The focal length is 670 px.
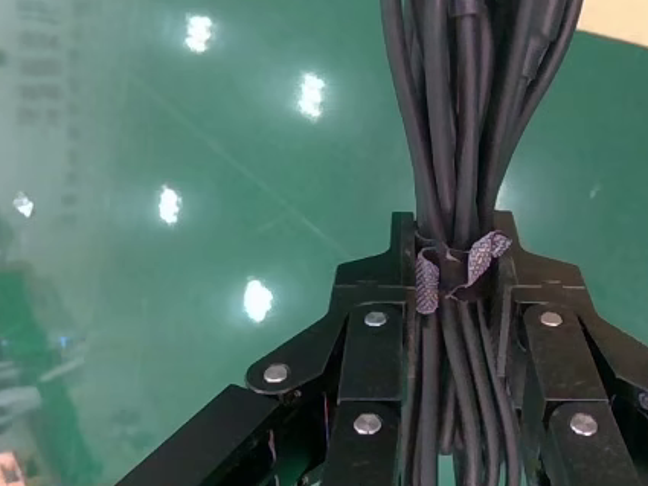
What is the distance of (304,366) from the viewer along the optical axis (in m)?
0.11

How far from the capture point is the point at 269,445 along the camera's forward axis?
0.10 m

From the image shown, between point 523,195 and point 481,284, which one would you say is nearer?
point 481,284

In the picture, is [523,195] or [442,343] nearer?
[442,343]

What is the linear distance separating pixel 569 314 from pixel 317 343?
0.153 ft

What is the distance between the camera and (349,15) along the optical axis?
0.64m

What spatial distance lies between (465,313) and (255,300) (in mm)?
692

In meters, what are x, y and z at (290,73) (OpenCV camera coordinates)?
(-0.034, -0.183, 0.722)

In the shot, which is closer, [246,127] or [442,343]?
[442,343]

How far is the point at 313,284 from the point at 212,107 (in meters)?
0.28

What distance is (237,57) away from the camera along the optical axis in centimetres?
80.3

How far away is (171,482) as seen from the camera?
9.1cm

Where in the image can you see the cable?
(474,32)

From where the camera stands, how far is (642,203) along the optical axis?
16.64 inches

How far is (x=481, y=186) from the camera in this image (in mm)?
145

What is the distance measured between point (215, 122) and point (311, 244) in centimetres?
24.1

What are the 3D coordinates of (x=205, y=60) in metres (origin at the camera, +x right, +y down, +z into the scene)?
(-0.148, -0.232, 0.862)

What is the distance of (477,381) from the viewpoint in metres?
0.14
